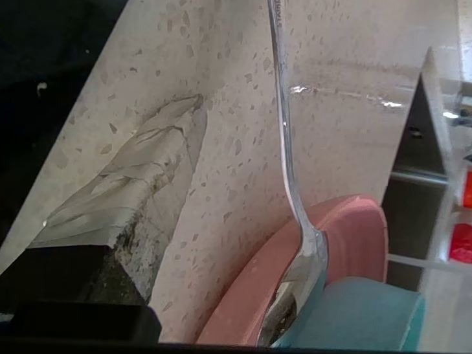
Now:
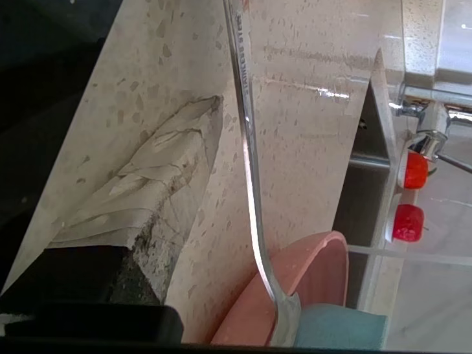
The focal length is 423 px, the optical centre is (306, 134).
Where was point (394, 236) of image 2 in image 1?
[451, 256]
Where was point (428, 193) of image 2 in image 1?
out of view
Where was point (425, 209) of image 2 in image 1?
out of view
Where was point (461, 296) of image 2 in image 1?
out of view
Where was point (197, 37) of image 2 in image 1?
out of view
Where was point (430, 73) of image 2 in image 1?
out of view
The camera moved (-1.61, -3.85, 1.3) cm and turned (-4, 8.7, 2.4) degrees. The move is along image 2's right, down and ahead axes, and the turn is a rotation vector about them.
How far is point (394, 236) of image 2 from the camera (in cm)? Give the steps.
In image 1: (451, 256)
Lens distortion: small
Without the rotation = (451, 256) rotated by (4, -8.7, -2.4) degrees = (385, 216)
Shift in y = 216 - 236 = -20 px
Pixels from centre = 216 - 134 = 82 px
Depth = (focal length · move down - pixels from centre · move ahead) / shift = (423 · (-3.85) - 82 · 1.3) / (-20) = (-1628.55 - 106.6) / (-20) = -1735.15 / (-20) = 86.8 cm
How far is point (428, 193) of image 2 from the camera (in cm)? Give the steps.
In image 1: out of view, so can't triangulate
Estimated depth ≈ 96.1 cm
